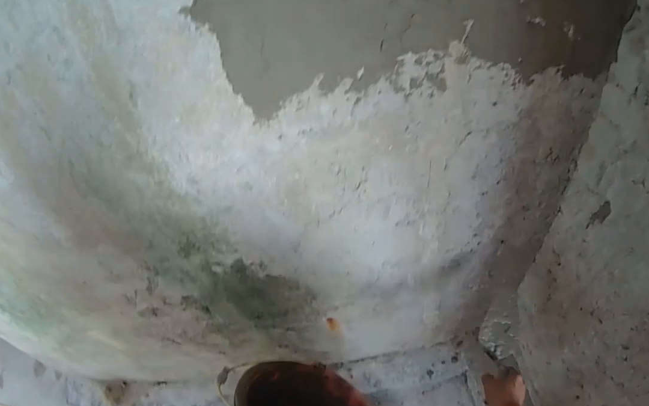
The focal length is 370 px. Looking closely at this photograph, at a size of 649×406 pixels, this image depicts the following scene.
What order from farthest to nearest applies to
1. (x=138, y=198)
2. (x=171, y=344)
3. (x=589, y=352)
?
(x=171, y=344) > (x=589, y=352) > (x=138, y=198)

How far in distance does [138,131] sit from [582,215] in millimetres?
841

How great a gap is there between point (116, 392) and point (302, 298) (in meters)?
1.22

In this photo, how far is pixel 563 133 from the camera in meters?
0.56

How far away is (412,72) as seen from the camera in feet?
1.51

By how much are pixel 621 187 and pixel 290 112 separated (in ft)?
1.89

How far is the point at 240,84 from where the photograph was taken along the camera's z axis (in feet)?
1.48

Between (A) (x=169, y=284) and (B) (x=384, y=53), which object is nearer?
(B) (x=384, y=53)

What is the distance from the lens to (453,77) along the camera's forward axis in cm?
46.7

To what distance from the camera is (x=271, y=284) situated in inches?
31.60

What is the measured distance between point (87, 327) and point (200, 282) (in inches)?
20.92

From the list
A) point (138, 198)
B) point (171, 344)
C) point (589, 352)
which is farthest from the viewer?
point (171, 344)

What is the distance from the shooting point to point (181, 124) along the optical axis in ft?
1.58

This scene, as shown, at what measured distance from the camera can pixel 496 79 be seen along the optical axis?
47.2 centimetres

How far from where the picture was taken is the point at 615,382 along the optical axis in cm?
57.2

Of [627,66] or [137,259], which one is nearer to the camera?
[627,66]

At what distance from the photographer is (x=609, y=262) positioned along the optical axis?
565mm

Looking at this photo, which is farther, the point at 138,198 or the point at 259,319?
the point at 259,319

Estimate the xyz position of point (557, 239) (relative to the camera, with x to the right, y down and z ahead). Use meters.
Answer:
(0.560, 0.090, 0.765)

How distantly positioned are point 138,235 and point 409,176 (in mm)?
510

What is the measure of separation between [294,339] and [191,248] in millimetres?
550

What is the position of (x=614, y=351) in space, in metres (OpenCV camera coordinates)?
(0.622, 0.332, 0.576)

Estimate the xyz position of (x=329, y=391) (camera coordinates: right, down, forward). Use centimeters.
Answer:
(0.3, 40.9, 73.2)
